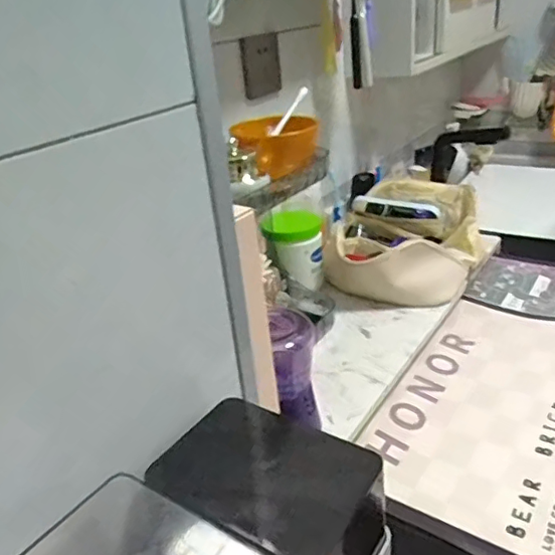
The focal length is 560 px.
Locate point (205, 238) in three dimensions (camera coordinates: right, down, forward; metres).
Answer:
(-0.045, -0.024, 0.351)

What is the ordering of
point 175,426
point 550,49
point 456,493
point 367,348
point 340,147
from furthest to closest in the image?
point 550,49 → point 340,147 → point 367,348 → point 456,493 → point 175,426

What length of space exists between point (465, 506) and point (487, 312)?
0.35 meters

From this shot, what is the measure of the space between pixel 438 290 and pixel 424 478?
0.29 meters

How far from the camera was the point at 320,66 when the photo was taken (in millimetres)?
881

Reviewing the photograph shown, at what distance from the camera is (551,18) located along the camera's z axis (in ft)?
3.74

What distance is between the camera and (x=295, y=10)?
31.99 inches

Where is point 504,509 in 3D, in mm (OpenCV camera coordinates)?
(214, 219, 527)

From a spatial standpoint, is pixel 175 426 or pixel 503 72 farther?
pixel 503 72

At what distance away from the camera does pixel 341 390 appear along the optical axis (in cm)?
64.5

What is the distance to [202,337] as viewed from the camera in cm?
36.5

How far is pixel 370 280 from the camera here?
76.5 centimetres

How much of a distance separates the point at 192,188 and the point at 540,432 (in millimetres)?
484

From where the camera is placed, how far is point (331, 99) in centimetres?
92.5

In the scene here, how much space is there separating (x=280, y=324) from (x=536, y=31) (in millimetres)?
996

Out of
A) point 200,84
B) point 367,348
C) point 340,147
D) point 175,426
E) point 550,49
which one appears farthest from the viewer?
point 550,49

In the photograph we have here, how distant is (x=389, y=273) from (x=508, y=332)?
0.607 ft

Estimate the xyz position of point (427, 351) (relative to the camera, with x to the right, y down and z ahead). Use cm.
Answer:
(20.1, 9.9, 74.5)

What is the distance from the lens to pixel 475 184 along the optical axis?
4.266ft

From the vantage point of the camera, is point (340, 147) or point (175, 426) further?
point (340, 147)

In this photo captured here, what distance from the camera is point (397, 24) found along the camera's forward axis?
0.84 meters

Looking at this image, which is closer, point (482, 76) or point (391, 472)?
point (391, 472)

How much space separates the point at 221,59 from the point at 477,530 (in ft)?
2.00
